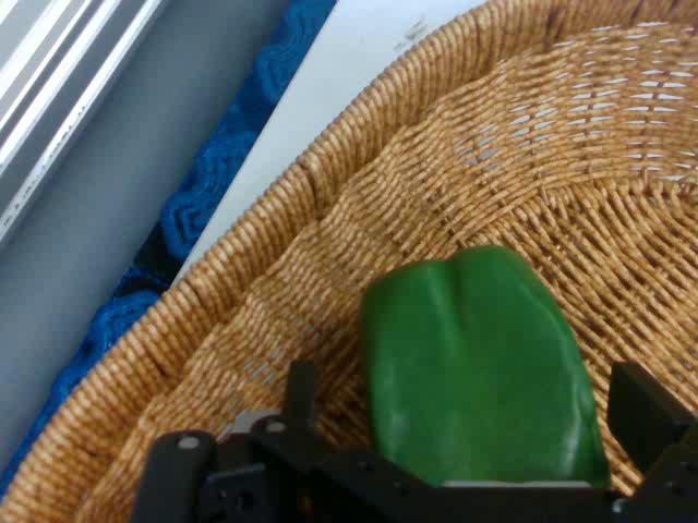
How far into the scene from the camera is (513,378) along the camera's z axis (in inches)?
7.06

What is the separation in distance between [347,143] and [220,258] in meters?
0.05

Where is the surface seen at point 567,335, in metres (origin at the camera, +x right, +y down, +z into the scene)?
(0.061, 0.021, 0.184)

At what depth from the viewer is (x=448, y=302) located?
19.3 centimetres

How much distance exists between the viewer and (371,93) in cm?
20.4

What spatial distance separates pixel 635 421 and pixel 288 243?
10.9cm

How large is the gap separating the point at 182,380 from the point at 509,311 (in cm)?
9.9

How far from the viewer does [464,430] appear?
0.17 m

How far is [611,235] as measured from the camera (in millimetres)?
257

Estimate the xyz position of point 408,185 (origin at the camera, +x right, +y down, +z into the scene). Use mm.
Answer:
(21, -27, 236)

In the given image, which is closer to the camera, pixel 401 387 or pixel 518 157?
pixel 401 387

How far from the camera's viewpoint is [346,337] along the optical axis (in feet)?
0.77

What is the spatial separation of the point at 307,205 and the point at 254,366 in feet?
0.18

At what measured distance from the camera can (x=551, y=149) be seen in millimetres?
256

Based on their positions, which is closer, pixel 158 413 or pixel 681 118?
pixel 158 413

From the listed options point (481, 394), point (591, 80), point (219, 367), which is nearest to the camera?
point (481, 394)

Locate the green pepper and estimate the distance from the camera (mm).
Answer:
[476, 371], 182 mm

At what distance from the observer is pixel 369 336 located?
0.20 meters
